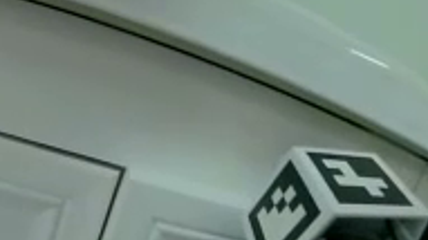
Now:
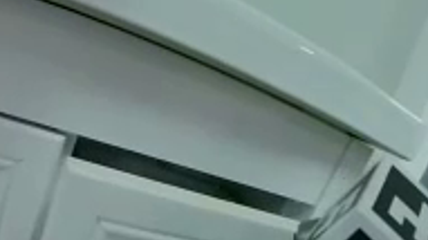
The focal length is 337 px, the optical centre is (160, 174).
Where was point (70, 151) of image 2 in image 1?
[123, 186]
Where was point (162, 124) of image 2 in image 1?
[223, 153]
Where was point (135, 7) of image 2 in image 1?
[195, 25]
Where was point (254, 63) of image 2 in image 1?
[326, 84]
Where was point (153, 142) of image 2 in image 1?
[213, 172]
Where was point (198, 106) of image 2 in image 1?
[261, 132]
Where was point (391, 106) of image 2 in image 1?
out of view
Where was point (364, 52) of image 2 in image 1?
[415, 63]
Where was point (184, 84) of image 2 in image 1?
[247, 108]
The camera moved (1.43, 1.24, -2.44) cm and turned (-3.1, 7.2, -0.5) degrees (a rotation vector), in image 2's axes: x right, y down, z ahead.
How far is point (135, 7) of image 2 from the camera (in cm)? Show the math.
Same point in image 1: (195, 25)
Lens distortion: too large to triangulate
Estimated depth ≈ 20.6 cm
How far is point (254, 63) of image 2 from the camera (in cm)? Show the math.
Same point in image 1: (326, 84)
Lens distortion: too large to triangulate
Estimated depth ≈ 24.3 cm
